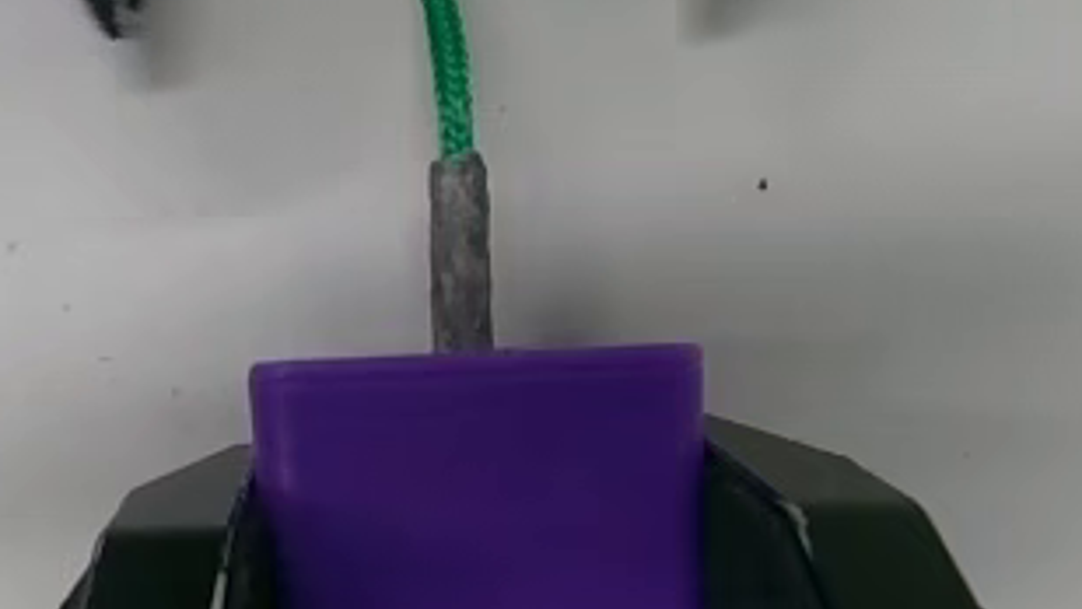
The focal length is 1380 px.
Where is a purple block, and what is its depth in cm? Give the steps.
Pixel: (484, 516)
Endpoints: (280, 584), (697, 566)
Apparent span = √((697 - 280)² + (584 - 566)²) = 417 px
True span ≈ 2.6 cm
Distance from the camera = focal length × true span / apparent span = 1380 × 2.6 / 417 = 8.6 cm
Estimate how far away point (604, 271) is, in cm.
11.2
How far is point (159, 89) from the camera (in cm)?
11.2
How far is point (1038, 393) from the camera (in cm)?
11.2
